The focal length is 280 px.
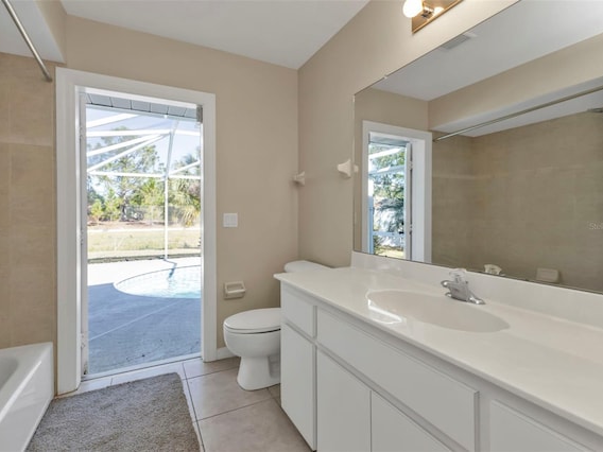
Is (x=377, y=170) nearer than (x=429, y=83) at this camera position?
No

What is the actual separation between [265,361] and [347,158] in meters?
1.52

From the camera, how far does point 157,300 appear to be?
3.94 metres

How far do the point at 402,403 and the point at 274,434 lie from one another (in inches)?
39.1

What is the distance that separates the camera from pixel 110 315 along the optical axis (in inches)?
129

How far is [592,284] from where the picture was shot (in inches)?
36.4

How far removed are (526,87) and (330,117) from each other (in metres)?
1.26

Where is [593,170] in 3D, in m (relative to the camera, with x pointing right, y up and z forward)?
(0.91, 0.18, 0.93)

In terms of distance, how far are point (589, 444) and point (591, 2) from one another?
1.25 metres

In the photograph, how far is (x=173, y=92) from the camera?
206 cm

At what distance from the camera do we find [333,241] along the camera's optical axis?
6.99ft

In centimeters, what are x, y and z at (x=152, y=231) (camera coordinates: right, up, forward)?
(-287, -11, 524)

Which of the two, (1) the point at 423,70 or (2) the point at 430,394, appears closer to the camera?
(2) the point at 430,394

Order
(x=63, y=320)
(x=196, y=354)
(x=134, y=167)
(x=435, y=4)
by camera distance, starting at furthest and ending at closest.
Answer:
(x=134, y=167) → (x=196, y=354) → (x=63, y=320) → (x=435, y=4)

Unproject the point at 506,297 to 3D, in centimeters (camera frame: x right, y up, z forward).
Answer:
(77, -27, 110)

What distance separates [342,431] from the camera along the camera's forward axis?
1.11m

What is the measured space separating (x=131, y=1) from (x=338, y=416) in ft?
8.30

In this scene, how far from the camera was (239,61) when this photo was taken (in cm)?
232

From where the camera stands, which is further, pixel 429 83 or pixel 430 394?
pixel 429 83

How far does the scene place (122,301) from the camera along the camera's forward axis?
3796 mm

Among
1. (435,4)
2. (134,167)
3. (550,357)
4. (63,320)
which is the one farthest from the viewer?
(134,167)

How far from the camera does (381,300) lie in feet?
4.14

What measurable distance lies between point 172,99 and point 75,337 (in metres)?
1.80
